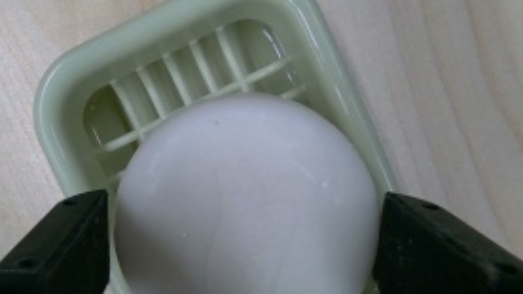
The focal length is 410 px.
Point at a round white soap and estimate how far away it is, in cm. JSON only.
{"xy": [245, 234], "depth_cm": 7.8}
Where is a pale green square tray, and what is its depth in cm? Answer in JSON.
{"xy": [237, 38], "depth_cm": 12.9}
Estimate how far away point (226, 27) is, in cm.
12.4
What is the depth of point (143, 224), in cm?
8.0
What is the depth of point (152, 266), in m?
0.08
